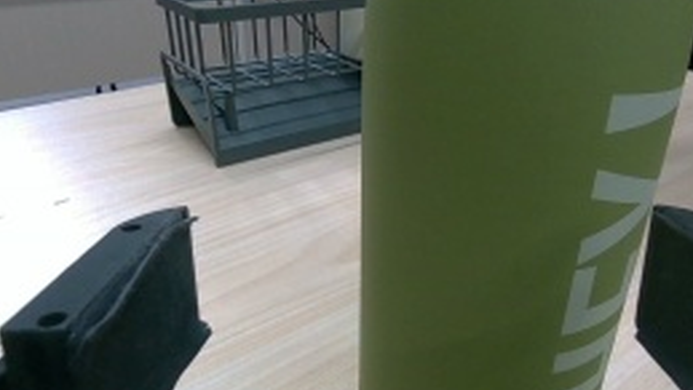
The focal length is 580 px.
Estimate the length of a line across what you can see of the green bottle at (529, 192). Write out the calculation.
True size: about 6.1 cm
Endpoints: (364, 184), (652, 199)
Size in the image = sqrt((652 - 364)^2 + (199 - 184)^2) = 288 px
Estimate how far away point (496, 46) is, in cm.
10.0
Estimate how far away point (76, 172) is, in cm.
38.1
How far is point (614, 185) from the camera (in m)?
0.111
